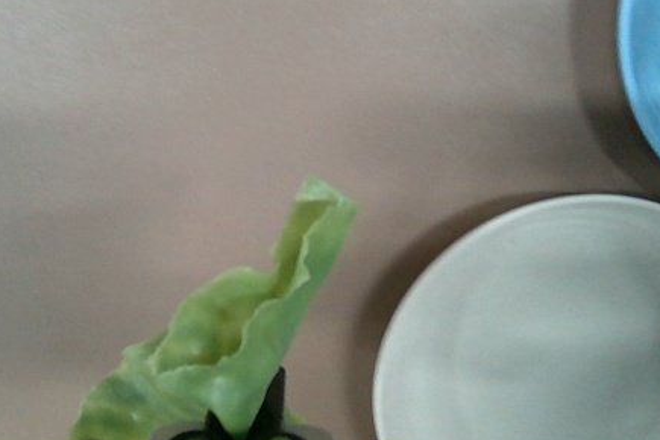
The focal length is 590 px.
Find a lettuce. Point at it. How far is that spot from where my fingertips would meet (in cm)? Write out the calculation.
Where the fingertips would meet: at (251, 418), depth ≈ 16.4 cm
Lettuce: at (238, 348), depth ≈ 13.9 cm
Forward = object depth - fingertip depth = 13.9 - 16.4 = -2.5 cm
Right of the fingertips ≈ -0.1 cm
Down from the fingertips ≈ -2.6 cm
Total distance = √(forward² + right² + down²) = √((-2.5)² + (-0.1)² + (-2.6)²) = 3.6 cm
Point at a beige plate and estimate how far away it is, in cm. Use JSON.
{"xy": [572, 372], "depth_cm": 30.3}
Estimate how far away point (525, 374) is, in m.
0.303
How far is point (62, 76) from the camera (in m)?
0.276
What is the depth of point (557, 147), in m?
0.285
